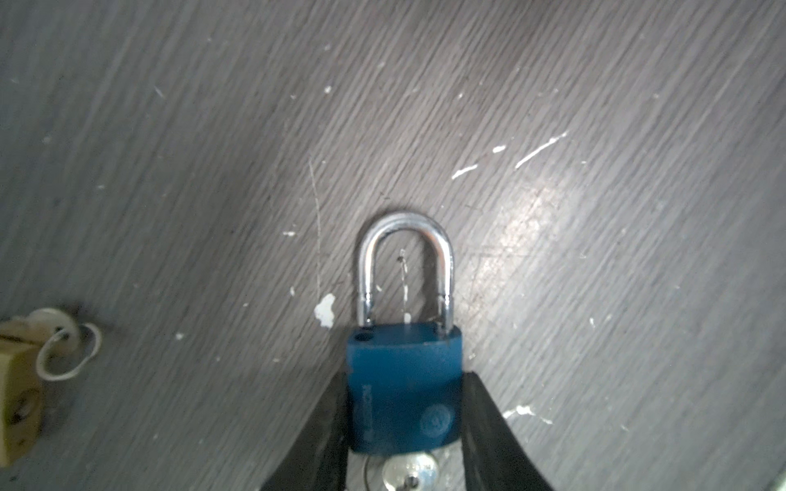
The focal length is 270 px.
| the blue padlock est. width | 35 millimeters |
| depth at the silver shackle | 91 millimeters |
